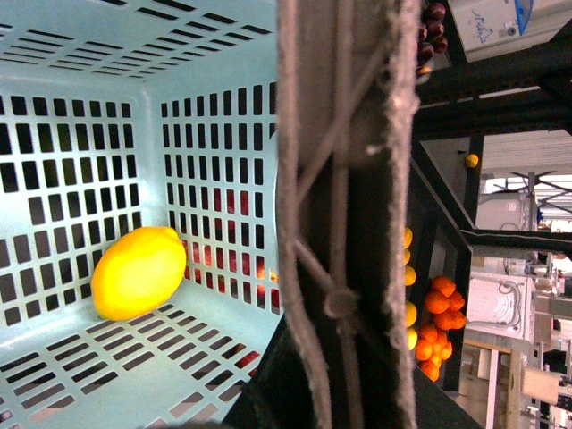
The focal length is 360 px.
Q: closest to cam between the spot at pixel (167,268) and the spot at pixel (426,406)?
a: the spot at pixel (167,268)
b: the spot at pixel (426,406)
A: b: the spot at pixel (426,406)
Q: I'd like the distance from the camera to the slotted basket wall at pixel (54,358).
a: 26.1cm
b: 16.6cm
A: a: 26.1cm
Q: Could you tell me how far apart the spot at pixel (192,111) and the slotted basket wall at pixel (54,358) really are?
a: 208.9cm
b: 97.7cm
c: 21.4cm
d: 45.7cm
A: c: 21.4cm
